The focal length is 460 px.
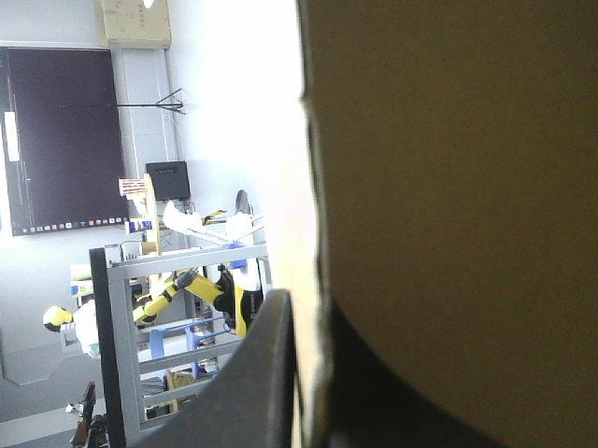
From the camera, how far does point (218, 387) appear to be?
7.4cm

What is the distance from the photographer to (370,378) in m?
0.076

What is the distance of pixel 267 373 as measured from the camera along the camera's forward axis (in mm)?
78

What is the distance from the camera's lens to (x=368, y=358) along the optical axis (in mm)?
82

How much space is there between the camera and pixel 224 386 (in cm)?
7.5

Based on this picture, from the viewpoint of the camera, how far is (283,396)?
0.241 feet

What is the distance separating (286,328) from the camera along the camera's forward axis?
0.095m

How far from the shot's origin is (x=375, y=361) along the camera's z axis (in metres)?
0.081
